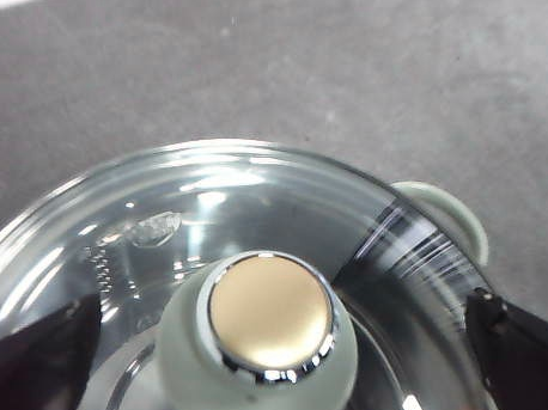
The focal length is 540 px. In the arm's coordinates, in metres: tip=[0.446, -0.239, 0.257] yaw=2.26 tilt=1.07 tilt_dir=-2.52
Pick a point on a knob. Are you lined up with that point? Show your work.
Knob: pixel (260, 359)
Going straight down, the gripper lands at: (265, 388)
Error right in the picture: about -0.002 m
Error up in the picture: about 0.008 m
Picture right, in the arm's axes = (cos(yaw), sin(yaw)) = (cos(2.26), sin(2.26)) = (-0.636, 0.772)
Picture up, in the arm's axes = (-sin(yaw), cos(yaw)) = (-0.772, -0.636)
Move = error right * picture right + error up * picture up = -0.002 * (-0.636, 0.772) + 0.008 * (-0.772, -0.636) = (-0.005, -0.007) m
New position = tip + move = (0.446, -0.239) + (-0.005, -0.007) = (0.441, -0.246) m
Distance to move = sqrt((-0.005)^2 + (-0.007)^2) = 0.009 m
Lined up (within 0.02 m)? 0.009 < 0.02, so yes
